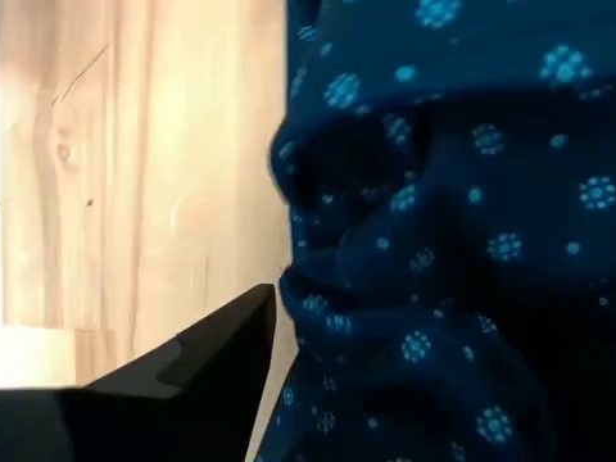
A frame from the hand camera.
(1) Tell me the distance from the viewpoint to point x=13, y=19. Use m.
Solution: around 0.133 m
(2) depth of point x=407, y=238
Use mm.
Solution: around 73 mm
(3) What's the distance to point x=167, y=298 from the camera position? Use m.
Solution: around 0.122 m
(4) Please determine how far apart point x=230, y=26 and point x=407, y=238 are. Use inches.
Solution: around 3.1 in
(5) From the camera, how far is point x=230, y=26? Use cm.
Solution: around 11.4 cm
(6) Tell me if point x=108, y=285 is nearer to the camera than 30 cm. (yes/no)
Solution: yes
